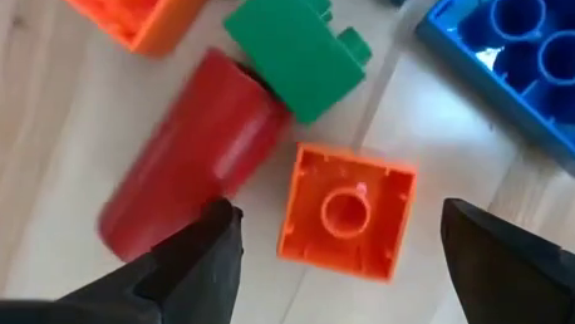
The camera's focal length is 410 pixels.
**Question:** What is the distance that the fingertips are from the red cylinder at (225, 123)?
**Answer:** roughly 4.0 centimetres

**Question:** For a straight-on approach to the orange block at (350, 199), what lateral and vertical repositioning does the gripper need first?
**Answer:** 0.2 centimetres right and 0.5 centimetres up

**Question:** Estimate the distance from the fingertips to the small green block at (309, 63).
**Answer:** roughly 4.2 centimetres

